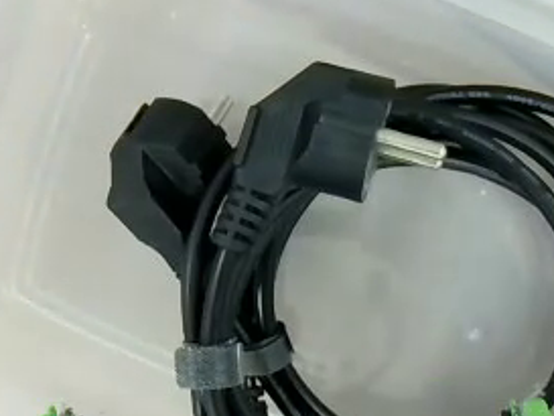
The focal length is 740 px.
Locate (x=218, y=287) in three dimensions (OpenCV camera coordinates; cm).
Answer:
(-1.7, 2.2, 20.7)

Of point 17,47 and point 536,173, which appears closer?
point 536,173

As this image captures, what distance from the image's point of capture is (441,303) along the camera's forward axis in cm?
26.6

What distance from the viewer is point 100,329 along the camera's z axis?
281mm

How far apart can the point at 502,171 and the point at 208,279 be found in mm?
96

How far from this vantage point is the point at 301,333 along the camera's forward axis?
10.79 inches

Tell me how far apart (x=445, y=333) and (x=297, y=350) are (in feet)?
0.18

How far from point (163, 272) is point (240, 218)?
82 mm

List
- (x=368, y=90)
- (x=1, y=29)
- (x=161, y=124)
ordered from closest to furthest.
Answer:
(x=368, y=90), (x=161, y=124), (x=1, y=29)

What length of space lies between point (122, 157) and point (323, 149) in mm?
67

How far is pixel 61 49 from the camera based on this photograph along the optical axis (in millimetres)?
269

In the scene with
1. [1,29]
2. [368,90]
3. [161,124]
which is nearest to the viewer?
[368,90]

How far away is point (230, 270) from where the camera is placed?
0.679 ft

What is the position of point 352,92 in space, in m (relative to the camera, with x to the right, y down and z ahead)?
(0.020, -0.030, 0.192)

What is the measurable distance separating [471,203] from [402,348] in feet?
0.20

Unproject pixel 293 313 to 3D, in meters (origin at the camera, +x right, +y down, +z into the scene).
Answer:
(0.006, 0.039, 0.273)

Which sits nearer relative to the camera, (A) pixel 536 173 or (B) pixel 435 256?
(A) pixel 536 173

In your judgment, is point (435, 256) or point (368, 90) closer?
point (368, 90)

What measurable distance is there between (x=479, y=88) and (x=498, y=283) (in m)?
0.08

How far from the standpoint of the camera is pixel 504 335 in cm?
26.5

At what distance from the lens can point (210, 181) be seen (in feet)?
0.72

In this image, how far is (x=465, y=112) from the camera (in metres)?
0.23

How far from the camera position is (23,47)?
267 mm
